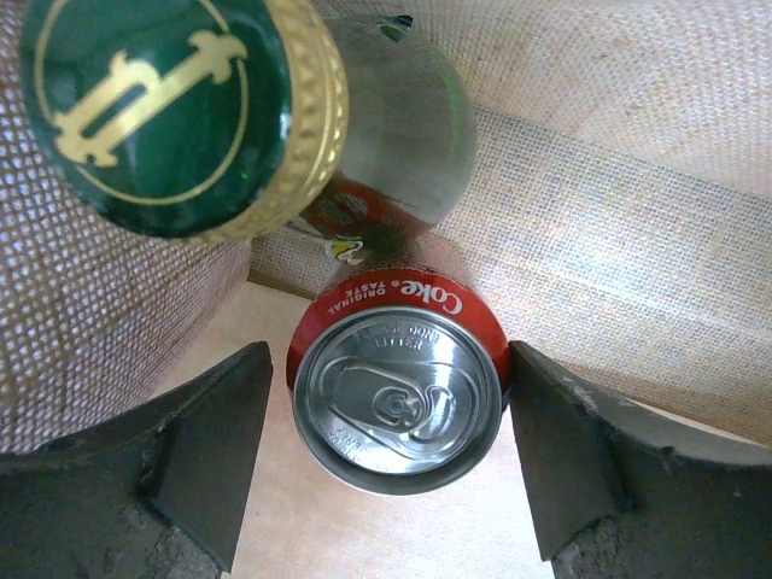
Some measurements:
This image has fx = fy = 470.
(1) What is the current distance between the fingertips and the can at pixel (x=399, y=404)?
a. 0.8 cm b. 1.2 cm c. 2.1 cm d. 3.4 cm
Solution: d
